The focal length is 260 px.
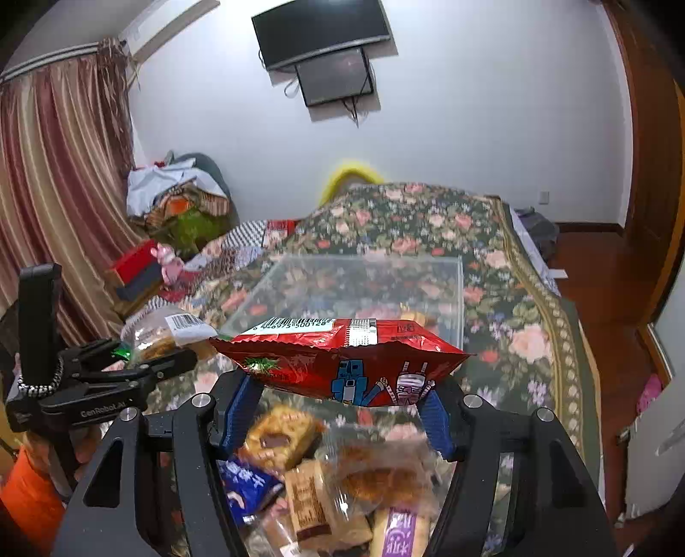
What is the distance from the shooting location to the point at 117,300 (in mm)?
1010

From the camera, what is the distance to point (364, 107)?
1.243 meters

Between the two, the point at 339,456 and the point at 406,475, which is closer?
the point at 406,475

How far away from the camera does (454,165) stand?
1.331 m

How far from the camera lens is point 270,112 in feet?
4.415

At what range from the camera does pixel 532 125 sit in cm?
101.7

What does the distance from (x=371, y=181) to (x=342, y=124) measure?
1.283 feet

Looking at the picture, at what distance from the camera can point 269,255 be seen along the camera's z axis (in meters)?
0.688

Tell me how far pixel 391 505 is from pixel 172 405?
305mm

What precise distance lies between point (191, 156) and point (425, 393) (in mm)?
2067

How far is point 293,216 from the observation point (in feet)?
5.791

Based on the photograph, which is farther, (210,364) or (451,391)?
(210,364)

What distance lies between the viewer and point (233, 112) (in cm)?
136.6

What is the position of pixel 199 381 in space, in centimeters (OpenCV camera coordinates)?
(-19.0, 13.6, 32.0)

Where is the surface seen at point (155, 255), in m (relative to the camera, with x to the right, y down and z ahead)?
(-0.823, -0.131, 1.010)

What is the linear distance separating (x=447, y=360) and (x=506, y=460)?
0.201 meters

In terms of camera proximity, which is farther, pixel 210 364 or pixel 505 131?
pixel 505 131

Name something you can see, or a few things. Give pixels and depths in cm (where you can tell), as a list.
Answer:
- red snack bag (343, 360): 8.3 cm
- blue packet (244, 480): 17.5 cm
- floral cloth (535, 309): 27.3 cm
- curtain (56, 193)
